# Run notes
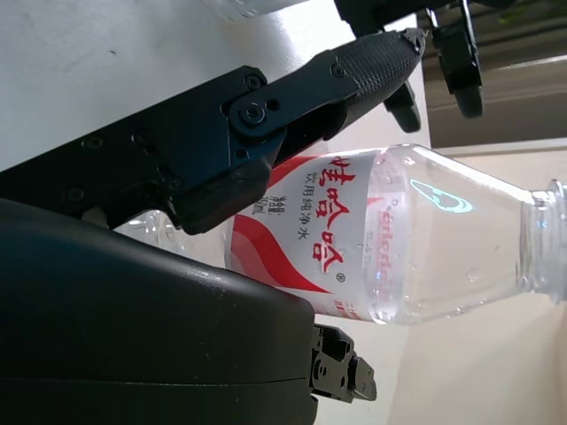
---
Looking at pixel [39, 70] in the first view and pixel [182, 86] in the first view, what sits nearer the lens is pixel [39, 70] in the first view.
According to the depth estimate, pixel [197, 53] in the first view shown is 0.18 metres from the camera.
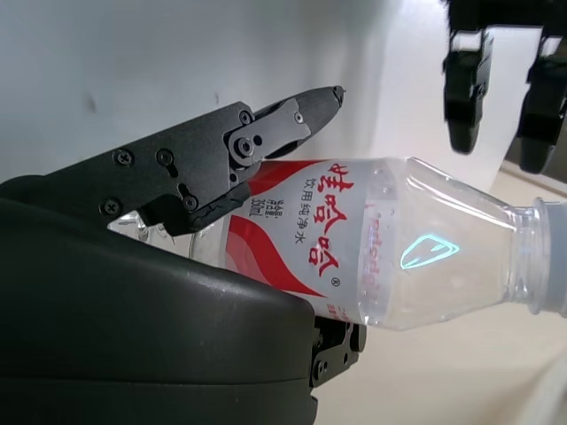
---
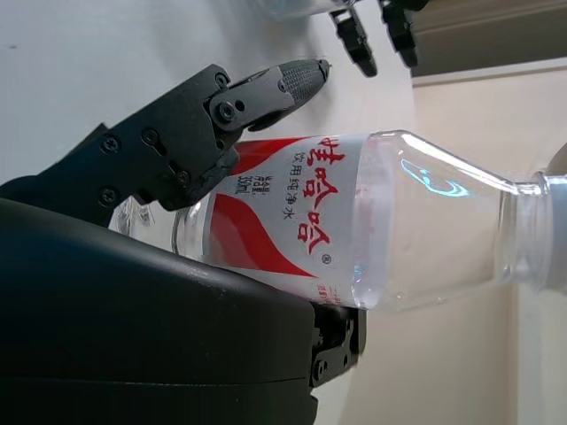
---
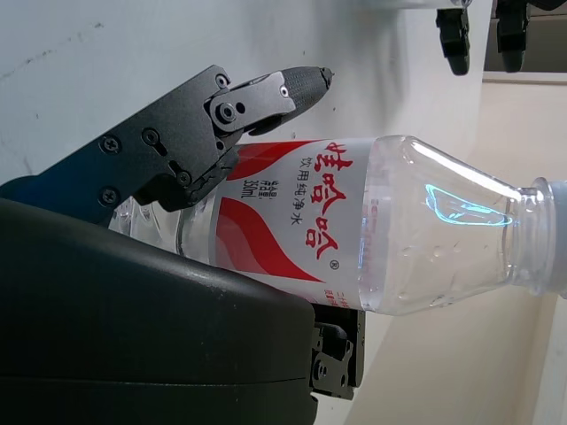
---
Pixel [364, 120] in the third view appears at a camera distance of 0.58 metres.
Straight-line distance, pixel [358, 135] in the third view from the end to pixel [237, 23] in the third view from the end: 0.14 metres.
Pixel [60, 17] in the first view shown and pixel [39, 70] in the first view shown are 0.02 metres apart.
